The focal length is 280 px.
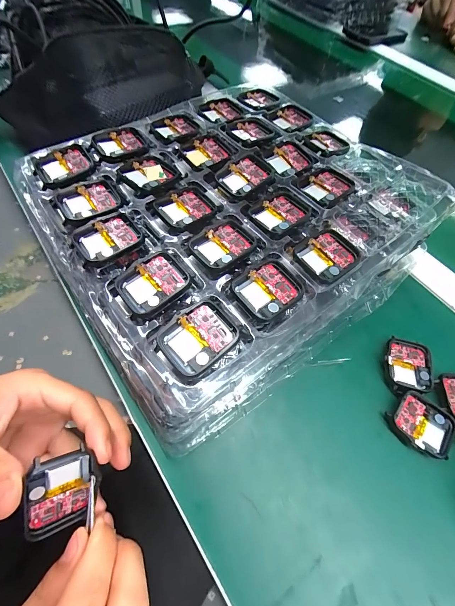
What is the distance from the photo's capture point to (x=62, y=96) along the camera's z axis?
0.349 m

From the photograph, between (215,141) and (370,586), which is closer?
(370,586)

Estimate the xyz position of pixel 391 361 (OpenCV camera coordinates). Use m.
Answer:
(0.139, 0.050, 0.230)

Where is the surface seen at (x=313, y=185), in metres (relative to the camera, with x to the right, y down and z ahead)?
(0.078, -0.105, 0.249)

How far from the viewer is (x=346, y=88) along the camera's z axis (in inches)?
32.67

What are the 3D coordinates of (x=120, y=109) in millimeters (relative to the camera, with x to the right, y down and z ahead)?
(-127, -232, 346)

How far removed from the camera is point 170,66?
1.211 feet

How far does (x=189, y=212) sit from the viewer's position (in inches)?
9.00

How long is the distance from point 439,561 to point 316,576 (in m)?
0.083

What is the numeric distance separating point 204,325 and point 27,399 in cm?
12.7

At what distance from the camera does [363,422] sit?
0.218 meters

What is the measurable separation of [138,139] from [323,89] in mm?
811

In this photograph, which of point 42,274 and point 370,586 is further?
point 42,274

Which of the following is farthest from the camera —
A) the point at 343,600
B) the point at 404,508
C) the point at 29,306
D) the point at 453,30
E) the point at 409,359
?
the point at 29,306

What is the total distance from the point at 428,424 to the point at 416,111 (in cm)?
101.0

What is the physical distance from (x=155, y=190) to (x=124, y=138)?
0.234ft

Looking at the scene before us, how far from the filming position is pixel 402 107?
82.4cm

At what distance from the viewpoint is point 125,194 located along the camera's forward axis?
0.774 ft

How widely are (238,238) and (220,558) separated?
21.3 centimetres

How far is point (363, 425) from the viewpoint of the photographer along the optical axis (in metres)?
0.217

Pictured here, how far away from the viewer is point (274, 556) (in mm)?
175

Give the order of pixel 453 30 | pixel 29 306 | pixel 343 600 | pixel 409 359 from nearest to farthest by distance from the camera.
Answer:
pixel 343 600 → pixel 409 359 → pixel 453 30 → pixel 29 306

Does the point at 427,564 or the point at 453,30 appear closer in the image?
the point at 427,564
